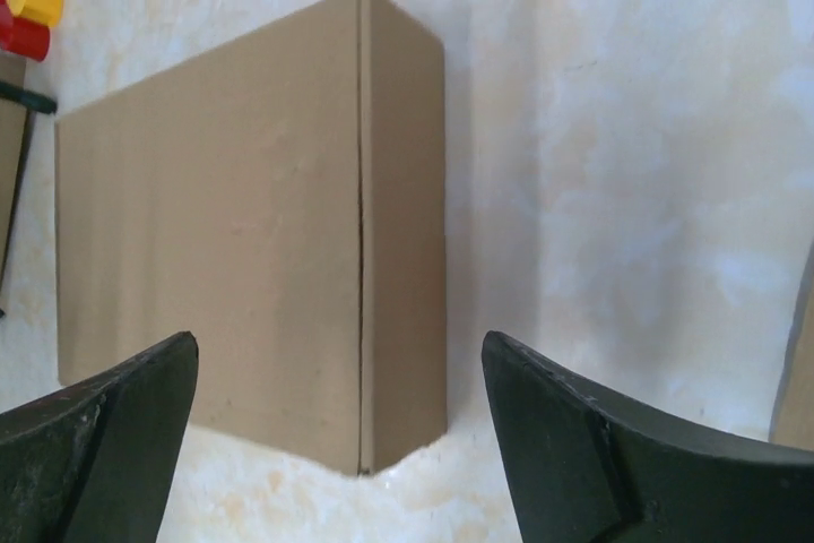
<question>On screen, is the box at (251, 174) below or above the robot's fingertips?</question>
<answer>Above.</answer>
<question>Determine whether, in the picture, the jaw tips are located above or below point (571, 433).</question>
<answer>Above.</answer>
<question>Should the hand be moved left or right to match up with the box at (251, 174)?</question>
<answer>Left.</answer>
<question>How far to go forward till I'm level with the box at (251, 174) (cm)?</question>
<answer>Approx. 9.4 cm.</answer>
